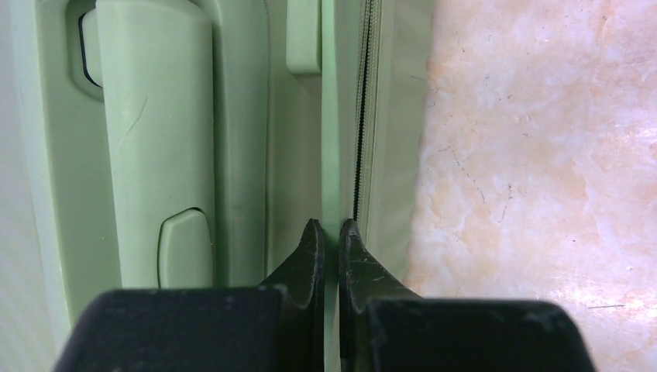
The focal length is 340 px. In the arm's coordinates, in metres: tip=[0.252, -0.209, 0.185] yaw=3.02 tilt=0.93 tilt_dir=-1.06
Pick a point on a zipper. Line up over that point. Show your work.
Zipper: pixel (363, 114)
Spot straight below the gripper: (459, 184)
Offset right in the picture ≈ -0.007 m
Offset up in the picture ≈ 0.051 m
Picture right, in the arm's axes = (cos(yaw), sin(yaw)) = (cos(3.02), sin(3.02)) = (-0.993, 0.121)
Picture up, in the arm's axes = (-sin(yaw), cos(yaw)) = (-0.121, -0.993)
Move = offset right × picture right + offset up × picture up = -0.007 × (-0.993, 0.121) + 0.051 × (-0.121, -0.993) = (0.001, -0.051) m
Goal = tip + move = (0.252, -0.209) + (0.001, -0.051) = (0.253, -0.260) m
Length of the move = √(0.001² + (-0.051)²) = 0.051 m
Lined up already (within 0.02 m)? 0.051 ≥ 0.02, so no
